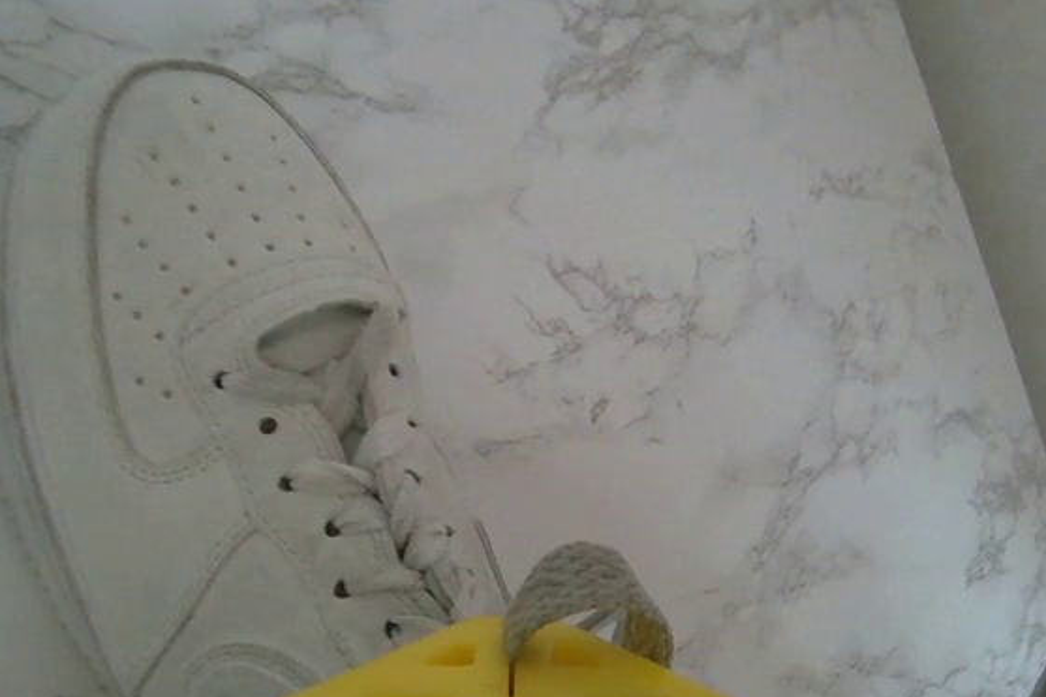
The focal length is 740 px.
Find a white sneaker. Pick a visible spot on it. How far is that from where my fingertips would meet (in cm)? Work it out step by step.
Where the fingertips would meet: at (513, 660), depth ~ 9.5 cm
White sneaker: at (228, 481), depth ~ 15.4 cm
Ahead = object depth - fingertip depth = 15.4 - 9.5 = 5.9 cm
Right of the fingertips ~ -5.9 cm
Down from the fingertips ~ -1.9 cm
Total distance = sqrt(ahead**2 + right**2 + down**2) = sqrt(5.9**2 + (-5.9)**2 + (-1.9)**2) = 8.6 cm
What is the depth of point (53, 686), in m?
0.181
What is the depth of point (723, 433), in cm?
34.2
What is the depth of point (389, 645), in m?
0.140
